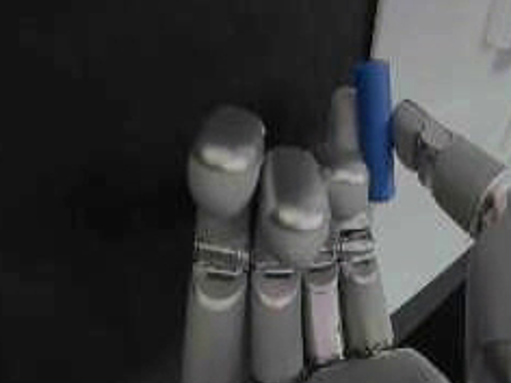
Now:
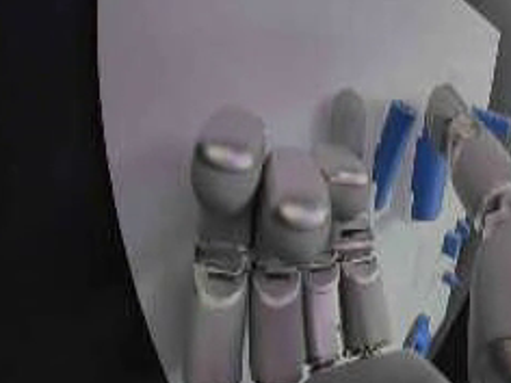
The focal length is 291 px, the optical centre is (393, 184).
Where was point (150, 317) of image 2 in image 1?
[377, 36]
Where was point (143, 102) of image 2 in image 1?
out of view
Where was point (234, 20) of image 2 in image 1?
out of view
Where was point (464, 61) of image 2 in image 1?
out of view
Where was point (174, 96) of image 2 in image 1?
out of view
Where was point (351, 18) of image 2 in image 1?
out of view
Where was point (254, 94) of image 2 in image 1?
out of view
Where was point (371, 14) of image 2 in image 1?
out of view
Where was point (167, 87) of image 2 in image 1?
out of view
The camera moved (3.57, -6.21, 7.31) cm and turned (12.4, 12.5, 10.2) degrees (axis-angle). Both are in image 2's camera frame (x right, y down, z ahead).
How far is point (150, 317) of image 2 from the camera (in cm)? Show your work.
Match in image 1: (377, 36)
Lens distortion: too large to triangulate
Depth ≈ 7.6 cm
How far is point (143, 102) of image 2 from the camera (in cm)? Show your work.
Match in image 1: out of view, so can't triangulate
Depth ≈ 6.4 cm
